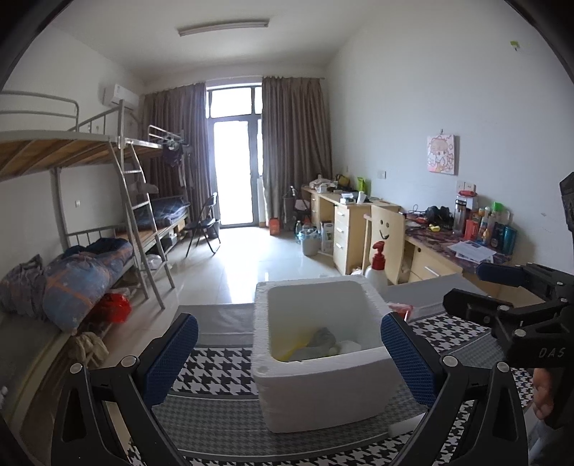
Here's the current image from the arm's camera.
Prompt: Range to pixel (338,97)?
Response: approx. 2.77 m

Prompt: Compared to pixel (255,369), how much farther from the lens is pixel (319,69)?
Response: approx. 2.76 m

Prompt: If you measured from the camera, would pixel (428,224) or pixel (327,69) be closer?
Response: pixel (428,224)

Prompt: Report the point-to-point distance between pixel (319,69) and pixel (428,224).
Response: approx. 3.53 m

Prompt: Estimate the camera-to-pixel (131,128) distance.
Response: approx. 2.59 m

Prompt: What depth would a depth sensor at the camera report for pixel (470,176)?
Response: approx. 1.01 m

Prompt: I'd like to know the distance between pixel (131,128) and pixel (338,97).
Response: approx. 3.42 m

